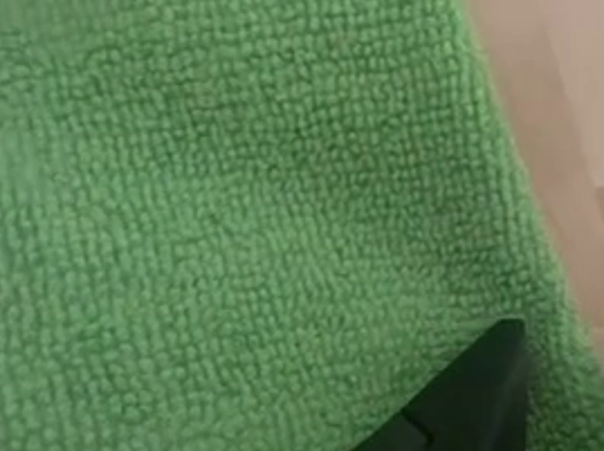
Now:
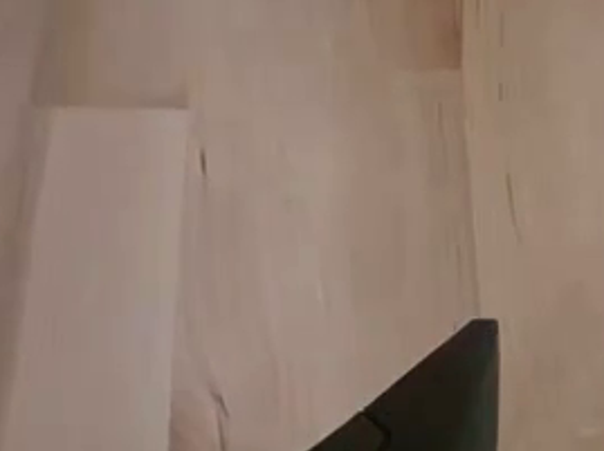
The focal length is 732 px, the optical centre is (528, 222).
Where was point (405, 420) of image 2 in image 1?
on the gripper
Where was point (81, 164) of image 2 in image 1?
out of view
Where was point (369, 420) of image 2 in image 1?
on the gripper
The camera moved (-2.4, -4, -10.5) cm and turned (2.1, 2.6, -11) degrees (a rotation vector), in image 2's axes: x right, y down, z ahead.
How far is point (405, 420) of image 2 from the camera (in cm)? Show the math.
Same point in image 1: it moves with the camera, so can't triangulate
Estimated depth ≈ 7.2 cm
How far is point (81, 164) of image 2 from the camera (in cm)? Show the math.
Same point in image 1: out of view, so can't triangulate
Estimated depth ≈ 22.6 cm
